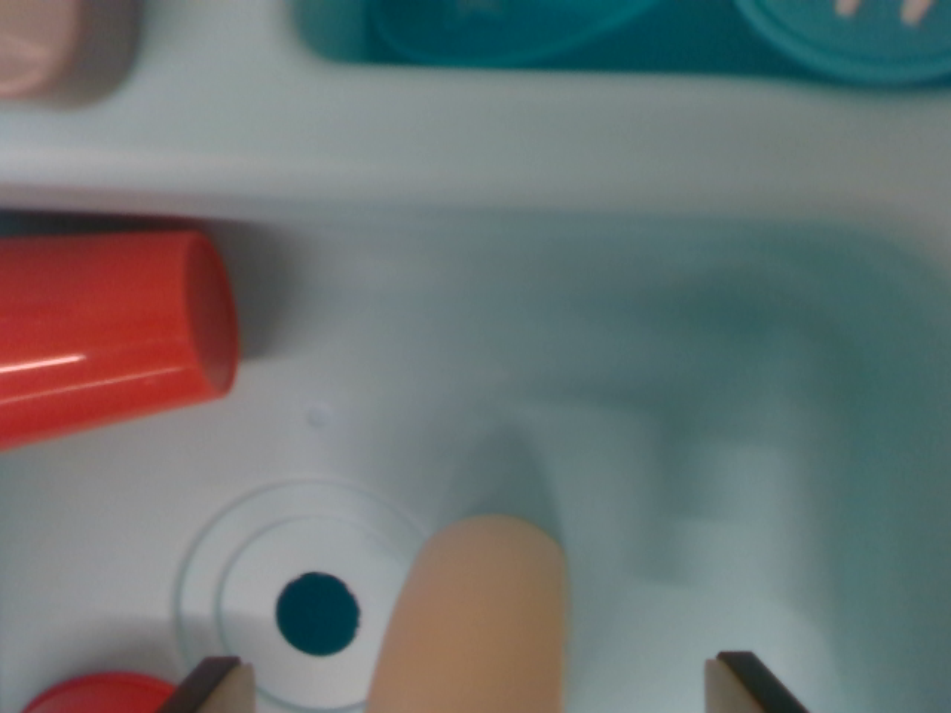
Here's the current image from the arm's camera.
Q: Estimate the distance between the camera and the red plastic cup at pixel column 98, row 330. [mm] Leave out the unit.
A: 150
